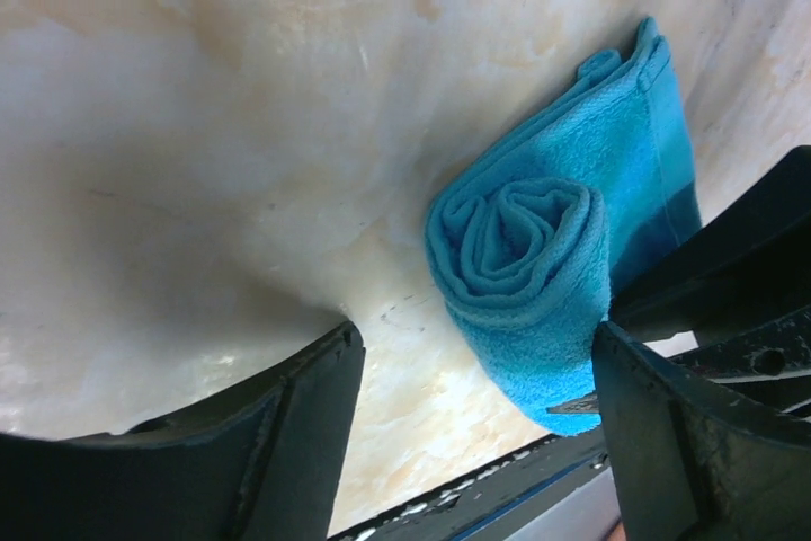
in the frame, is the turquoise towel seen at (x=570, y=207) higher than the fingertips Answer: yes
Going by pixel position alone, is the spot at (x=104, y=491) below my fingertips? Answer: yes
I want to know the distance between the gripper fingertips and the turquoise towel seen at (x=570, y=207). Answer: 5 centimeters
